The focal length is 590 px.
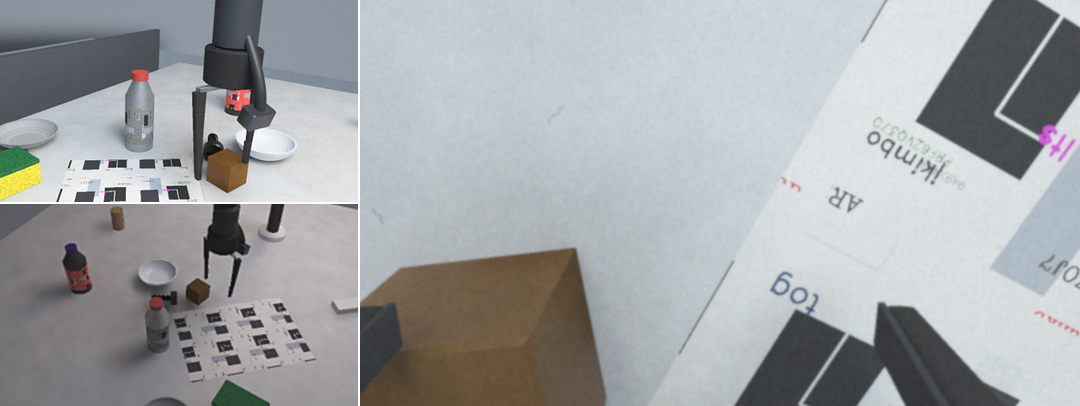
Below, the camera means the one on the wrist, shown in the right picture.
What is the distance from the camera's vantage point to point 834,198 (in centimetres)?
14.9

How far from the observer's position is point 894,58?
139mm

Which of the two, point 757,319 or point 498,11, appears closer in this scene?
point 498,11

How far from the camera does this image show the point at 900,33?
137 millimetres

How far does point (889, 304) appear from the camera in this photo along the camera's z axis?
0.520 ft

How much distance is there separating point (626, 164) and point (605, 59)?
25mm

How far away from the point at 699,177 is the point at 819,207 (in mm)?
31

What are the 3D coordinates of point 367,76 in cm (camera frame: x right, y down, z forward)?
(-8.1, -2.9, 13.7)

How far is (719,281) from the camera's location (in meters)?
0.155

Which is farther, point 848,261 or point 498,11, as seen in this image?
point 848,261

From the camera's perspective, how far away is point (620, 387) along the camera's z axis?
0.164 meters

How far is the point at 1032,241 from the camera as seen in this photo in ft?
0.505

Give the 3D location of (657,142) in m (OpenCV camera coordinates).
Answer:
(-0.015, -0.015, 0.143)

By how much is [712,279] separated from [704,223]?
0.63 inches

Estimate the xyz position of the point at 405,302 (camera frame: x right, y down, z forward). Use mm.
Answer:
(-69, 22, 130)

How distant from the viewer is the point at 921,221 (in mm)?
151

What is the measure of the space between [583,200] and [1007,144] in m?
0.105

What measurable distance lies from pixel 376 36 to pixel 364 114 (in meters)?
0.019

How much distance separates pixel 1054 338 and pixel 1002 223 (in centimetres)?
3.9

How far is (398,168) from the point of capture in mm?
143
